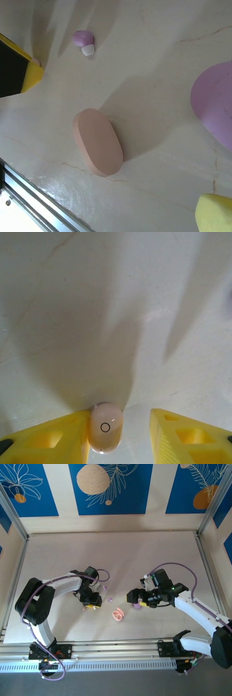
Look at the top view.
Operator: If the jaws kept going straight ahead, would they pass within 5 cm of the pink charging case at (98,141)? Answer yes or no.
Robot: Yes
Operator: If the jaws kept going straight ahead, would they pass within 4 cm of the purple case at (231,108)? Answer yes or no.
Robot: No
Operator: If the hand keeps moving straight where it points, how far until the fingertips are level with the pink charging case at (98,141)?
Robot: The approach-axis offset between the TCP and the pink charging case at (98,141) is 8.9 cm.
